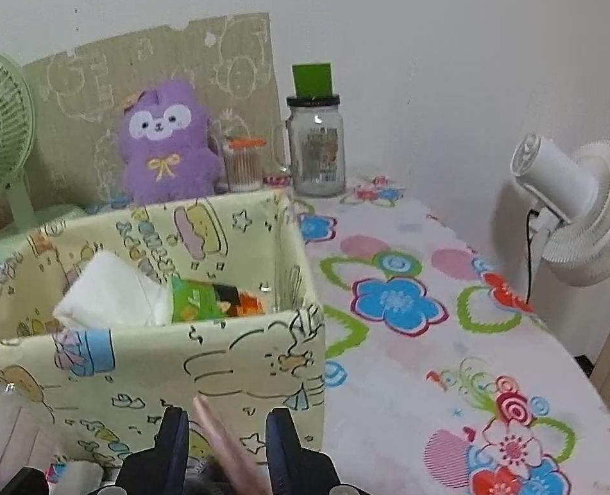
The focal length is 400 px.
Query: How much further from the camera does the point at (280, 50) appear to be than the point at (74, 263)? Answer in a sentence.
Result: Depth-wise, the point at (280, 50) exceeds the point at (74, 263) by 0.319 m.
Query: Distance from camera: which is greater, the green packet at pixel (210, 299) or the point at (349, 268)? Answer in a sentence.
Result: Comparing the point at (349, 268) and the green packet at pixel (210, 299), the more distant object is the point at (349, 268).
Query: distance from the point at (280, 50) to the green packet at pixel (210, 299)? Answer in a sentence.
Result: From the point at (280, 50) to the green packet at pixel (210, 299) it is 0.490 m.
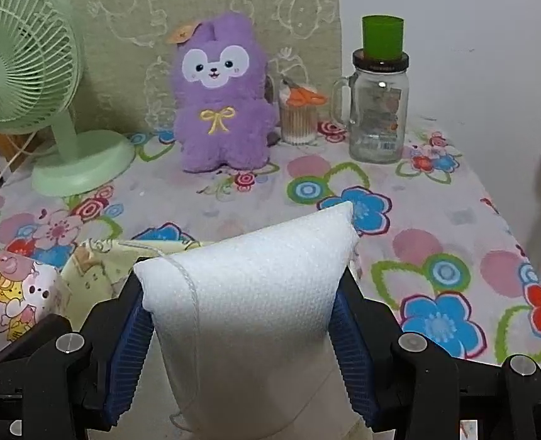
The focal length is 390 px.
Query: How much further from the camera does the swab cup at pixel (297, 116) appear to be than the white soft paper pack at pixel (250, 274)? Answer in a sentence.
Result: Depth-wise, the swab cup at pixel (297, 116) exceeds the white soft paper pack at pixel (250, 274) by 0.419 m.
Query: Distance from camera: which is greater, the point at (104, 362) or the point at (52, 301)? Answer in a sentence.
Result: Comparing the point at (52, 301) and the point at (104, 362), the more distant object is the point at (52, 301).
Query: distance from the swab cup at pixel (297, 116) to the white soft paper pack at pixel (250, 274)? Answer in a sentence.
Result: From the swab cup at pixel (297, 116) to the white soft paper pack at pixel (250, 274) it is 0.449 m.
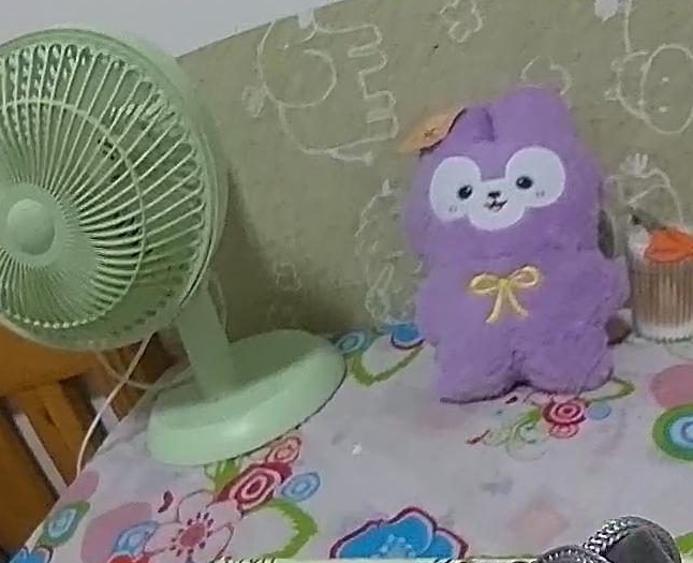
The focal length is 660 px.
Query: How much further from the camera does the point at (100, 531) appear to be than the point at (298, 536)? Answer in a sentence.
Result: Depth-wise, the point at (100, 531) exceeds the point at (298, 536) by 0.073 m.
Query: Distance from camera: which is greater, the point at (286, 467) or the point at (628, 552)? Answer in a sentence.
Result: Comparing the point at (628, 552) and the point at (286, 467), the more distant object is the point at (286, 467).
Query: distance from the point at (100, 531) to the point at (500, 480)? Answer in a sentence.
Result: From the point at (100, 531) to the point at (500, 480) it is 0.283 m.
